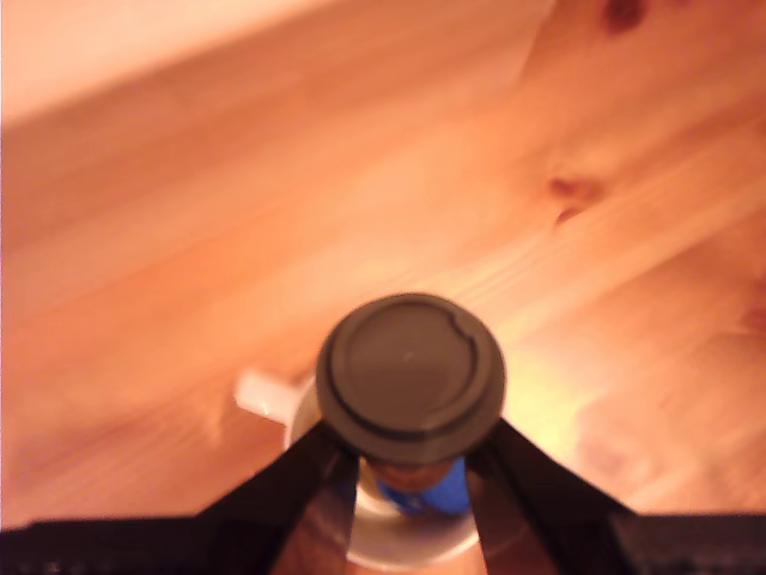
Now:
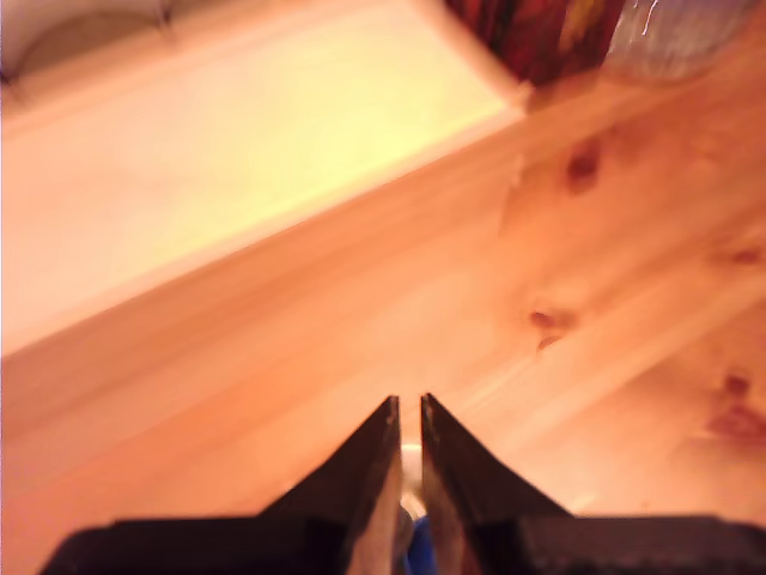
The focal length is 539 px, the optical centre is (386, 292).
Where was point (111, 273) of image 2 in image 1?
out of view
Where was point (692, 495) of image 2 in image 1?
[716, 394]
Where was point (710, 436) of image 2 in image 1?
[744, 331]
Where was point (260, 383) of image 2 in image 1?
[218, 248]
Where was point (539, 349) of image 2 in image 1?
[557, 222]
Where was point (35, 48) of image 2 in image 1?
out of view
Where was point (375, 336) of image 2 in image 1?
[361, 197]
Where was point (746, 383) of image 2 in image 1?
out of view
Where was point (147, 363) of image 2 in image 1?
[62, 209]
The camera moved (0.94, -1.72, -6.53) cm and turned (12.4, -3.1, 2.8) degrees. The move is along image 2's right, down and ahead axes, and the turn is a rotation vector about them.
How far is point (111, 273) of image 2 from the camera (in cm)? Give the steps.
Same point in image 1: out of view, so can't triangulate
Depth by eye ≈ 25.6 cm
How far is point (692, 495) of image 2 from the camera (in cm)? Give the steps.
Same point in image 1: (716, 394)
Lens distortion: small
Corrected for the turn = (716, 394) rotated by (-12.4, 3.1, -2.8) degrees = (790, 509)
Shift in x = 790 - 692 = 98 px
Pixels from centre = 790 - 386 = 404 px
Depth = (focal length · move right - pixels from centre · move ahead) / shift = (539 · 0.94 - 404 · (-6.53)) / 98 = (506.66 - (-2638.12)) / 98 = 3144.78 / 98 = 32.1 cm
